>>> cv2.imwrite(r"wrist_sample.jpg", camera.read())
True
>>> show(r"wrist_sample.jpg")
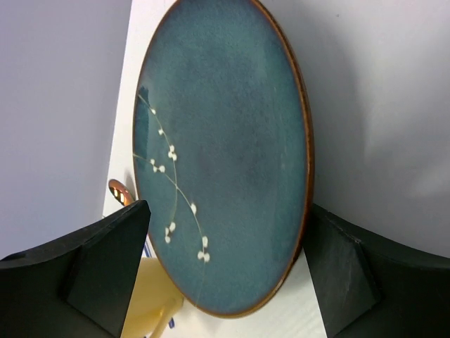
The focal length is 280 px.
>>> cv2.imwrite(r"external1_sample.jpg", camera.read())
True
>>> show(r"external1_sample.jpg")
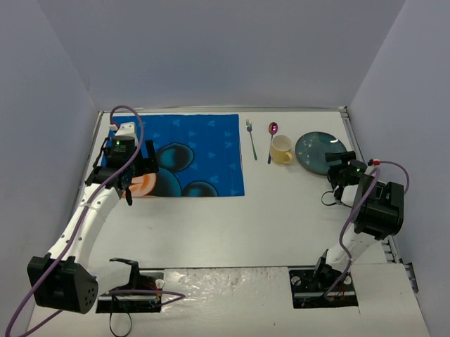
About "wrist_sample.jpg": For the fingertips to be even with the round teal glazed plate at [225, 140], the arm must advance 5.5 cm.
